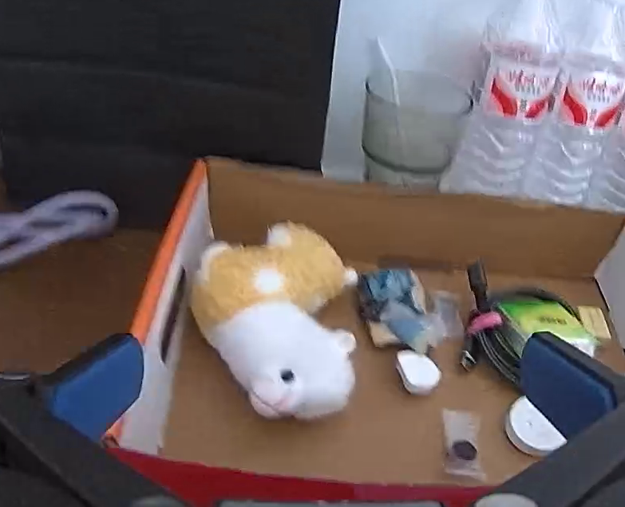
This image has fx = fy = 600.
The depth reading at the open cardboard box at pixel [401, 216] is 418 mm.
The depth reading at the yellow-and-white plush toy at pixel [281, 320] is 326 mm.
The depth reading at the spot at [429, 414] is 345 mm.
